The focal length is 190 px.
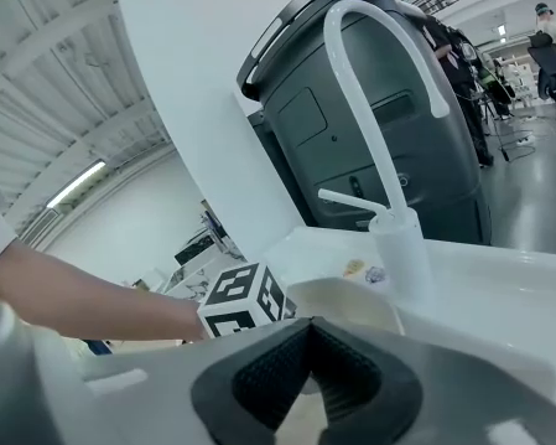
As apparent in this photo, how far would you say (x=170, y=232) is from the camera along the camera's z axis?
3.478 metres

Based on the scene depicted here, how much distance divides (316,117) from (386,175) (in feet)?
1.234

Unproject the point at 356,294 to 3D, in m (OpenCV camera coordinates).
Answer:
(0.118, 0.113, 0.262)

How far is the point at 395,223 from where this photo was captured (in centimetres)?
16.3

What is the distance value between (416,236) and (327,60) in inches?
16.80

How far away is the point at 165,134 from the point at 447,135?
12.289 ft

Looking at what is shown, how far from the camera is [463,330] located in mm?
119

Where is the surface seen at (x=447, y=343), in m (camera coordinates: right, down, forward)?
(0.176, 0.134, 0.128)

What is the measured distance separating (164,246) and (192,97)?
359.1 centimetres

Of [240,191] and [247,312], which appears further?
[240,191]

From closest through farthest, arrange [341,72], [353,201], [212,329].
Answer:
[341,72] → [212,329] → [353,201]

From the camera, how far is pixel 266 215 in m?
0.645

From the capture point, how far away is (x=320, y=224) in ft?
2.178

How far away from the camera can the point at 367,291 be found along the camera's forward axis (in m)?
0.240

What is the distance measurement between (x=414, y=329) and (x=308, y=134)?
501 mm

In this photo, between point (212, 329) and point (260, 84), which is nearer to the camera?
point (212, 329)

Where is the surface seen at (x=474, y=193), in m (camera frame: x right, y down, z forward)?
(0.446, -0.070, 0.286)

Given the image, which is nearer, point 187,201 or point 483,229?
point 483,229

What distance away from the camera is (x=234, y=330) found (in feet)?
0.512

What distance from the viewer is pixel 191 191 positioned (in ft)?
11.705

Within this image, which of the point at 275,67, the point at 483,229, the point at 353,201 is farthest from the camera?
the point at 275,67

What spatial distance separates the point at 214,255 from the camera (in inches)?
41.60

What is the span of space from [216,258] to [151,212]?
3.318 metres
